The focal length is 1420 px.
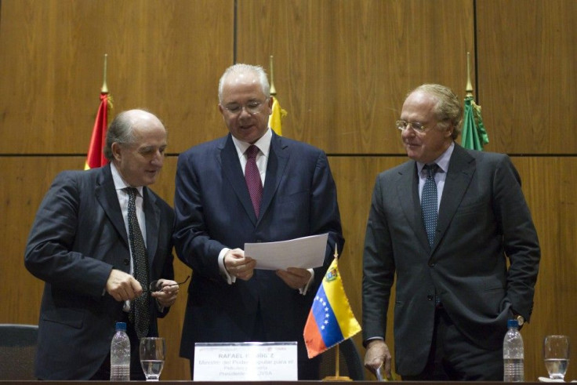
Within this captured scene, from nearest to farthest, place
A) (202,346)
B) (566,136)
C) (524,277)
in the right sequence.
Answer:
(202,346) → (524,277) → (566,136)

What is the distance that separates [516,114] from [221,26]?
174 centimetres

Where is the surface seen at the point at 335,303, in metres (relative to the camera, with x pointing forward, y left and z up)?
(4.57, -0.15, -0.36)

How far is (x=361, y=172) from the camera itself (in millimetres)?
7858

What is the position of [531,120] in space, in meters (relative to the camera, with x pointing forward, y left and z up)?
(7.89, -1.35, 0.40)

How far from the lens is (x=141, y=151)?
19.2 ft

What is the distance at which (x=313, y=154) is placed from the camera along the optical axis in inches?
235

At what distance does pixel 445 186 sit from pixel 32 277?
300cm

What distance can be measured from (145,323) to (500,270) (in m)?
1.40

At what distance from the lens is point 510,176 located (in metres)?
5.61

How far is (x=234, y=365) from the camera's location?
13.4 ft

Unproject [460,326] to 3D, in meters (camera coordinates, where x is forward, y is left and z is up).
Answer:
(5.29, -0.64, -0.50)

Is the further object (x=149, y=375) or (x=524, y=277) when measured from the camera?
(x=524, y=277)

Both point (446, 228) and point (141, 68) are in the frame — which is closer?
point (446, 228)

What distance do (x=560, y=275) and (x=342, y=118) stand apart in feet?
4.85

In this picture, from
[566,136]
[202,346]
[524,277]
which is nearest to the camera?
[202,346]

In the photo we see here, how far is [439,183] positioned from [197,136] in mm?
2458

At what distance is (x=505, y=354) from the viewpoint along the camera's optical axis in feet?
14.8

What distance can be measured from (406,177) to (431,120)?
0.26 meters

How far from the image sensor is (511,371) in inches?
175

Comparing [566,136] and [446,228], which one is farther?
[566,136]

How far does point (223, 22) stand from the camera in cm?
811

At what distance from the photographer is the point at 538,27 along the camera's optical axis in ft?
26.3
